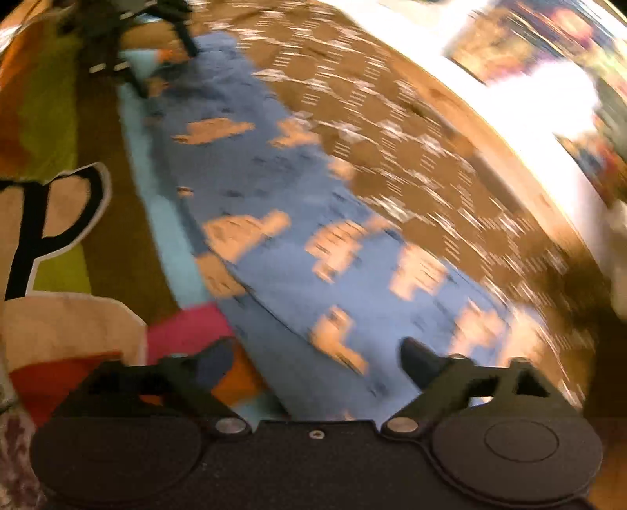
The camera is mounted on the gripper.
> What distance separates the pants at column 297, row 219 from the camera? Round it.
28 cm
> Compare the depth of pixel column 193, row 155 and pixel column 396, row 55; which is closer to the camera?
pixel column 193, row 155
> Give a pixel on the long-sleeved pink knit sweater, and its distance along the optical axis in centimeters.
This photo doesn't show any long-sleeved pink knit sweater.
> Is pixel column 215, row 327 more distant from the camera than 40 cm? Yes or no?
no
